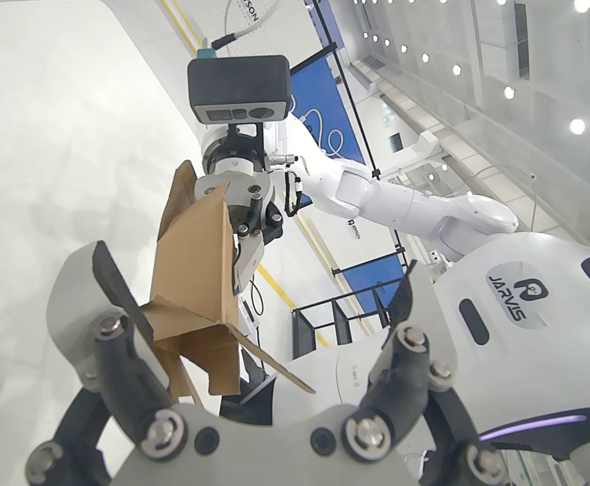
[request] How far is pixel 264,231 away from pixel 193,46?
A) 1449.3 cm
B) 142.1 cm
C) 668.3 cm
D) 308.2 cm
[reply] D
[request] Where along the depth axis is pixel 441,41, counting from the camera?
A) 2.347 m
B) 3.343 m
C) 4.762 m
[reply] C
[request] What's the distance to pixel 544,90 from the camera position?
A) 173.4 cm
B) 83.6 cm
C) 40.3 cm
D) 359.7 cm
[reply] D
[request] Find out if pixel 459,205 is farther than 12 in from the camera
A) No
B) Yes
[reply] B
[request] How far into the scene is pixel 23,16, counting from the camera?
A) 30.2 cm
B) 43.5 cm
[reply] A
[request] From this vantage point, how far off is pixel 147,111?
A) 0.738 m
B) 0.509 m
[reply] B
